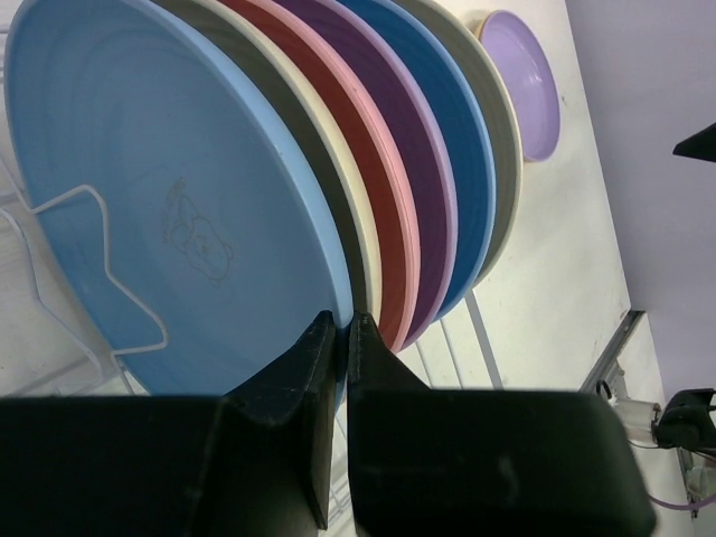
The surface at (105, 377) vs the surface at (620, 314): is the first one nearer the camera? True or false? true
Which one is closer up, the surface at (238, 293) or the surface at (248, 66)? the surface at (248, 66)
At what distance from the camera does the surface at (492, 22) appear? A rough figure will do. 548 mm
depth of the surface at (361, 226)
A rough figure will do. 138 mm
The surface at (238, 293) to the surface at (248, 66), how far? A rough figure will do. 84 mm
